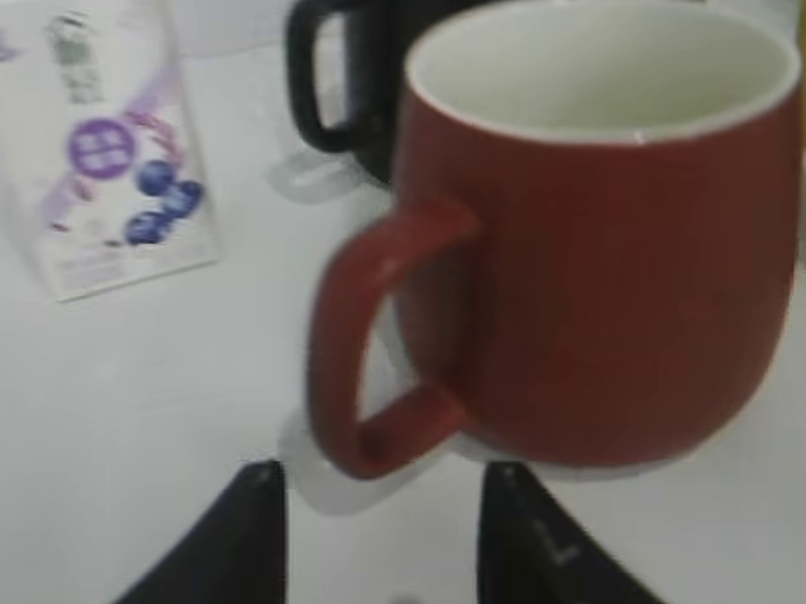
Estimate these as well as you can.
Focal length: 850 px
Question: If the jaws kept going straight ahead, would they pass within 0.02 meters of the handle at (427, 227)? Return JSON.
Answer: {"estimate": false}

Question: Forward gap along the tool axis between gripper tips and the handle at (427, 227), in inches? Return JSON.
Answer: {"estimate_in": 2.3}

